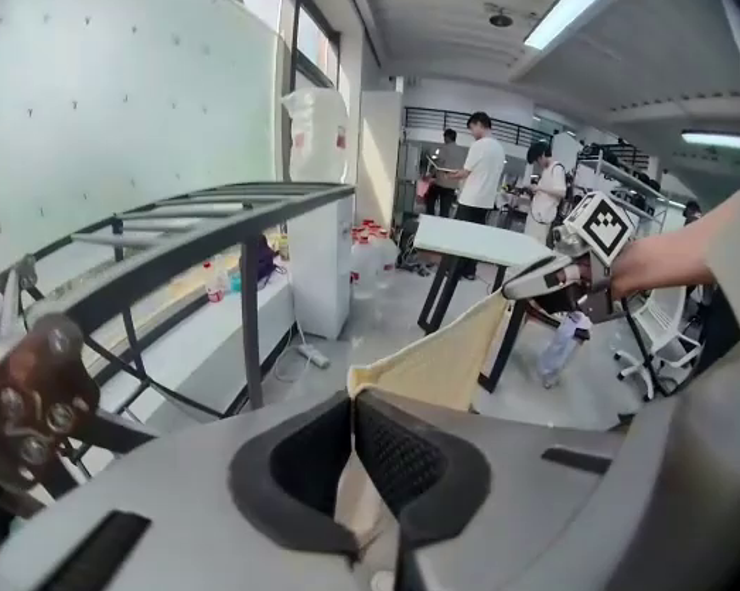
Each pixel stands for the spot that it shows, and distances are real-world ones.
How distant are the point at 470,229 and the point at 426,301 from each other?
562mm

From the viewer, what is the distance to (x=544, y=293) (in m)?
0.240

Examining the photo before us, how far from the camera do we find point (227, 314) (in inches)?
32.67

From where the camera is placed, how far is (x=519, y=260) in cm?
67.0

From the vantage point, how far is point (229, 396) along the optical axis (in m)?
0.743

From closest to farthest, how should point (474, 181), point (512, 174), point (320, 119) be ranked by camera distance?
1. point (320, 119)
2. point (474, 181)
3. point (512, 174)

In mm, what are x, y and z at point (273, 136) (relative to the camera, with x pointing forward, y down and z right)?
(1156, -1099, -636)

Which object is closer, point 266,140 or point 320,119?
point 320,119

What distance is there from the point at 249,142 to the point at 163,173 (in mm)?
613

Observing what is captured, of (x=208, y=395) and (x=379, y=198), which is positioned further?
(x=379, y=198)

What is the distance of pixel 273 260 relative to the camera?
134.8 cm

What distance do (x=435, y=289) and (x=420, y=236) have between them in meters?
0.636

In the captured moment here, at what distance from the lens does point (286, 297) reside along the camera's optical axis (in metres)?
1.141

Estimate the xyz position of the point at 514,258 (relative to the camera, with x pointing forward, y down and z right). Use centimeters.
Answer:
(69.5, -13.1, 52.0)

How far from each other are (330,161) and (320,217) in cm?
26.5

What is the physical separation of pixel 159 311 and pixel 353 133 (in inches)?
88.44

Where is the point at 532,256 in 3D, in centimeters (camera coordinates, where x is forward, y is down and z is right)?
(74.7, -14.9, 65.1)

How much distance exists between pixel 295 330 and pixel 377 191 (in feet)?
5.456

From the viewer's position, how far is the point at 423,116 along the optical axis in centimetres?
554.8

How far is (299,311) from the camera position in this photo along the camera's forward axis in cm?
124.0

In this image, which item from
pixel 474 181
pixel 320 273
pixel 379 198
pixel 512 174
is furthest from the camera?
pixel 512 174

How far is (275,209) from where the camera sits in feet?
0.648
